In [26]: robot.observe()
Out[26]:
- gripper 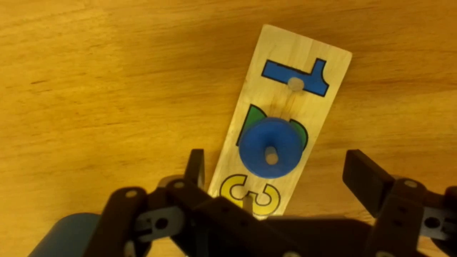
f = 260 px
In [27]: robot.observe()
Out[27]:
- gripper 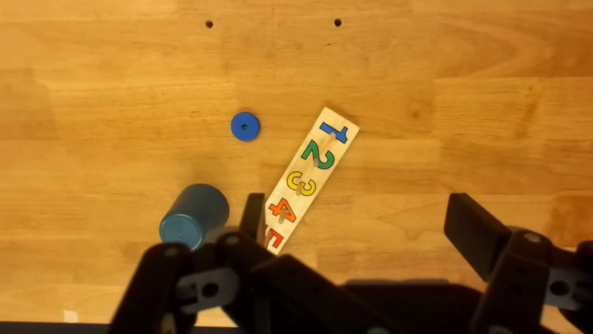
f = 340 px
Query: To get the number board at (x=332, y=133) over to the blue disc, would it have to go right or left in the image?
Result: left
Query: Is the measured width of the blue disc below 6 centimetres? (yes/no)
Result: yes
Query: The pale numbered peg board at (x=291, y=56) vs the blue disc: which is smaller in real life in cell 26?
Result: the blue disc
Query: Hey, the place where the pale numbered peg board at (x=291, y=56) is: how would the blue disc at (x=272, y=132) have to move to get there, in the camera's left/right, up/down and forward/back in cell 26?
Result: right: 1.1 centimetres; up: 4.6 centimetres; back: 0.4 centimetres
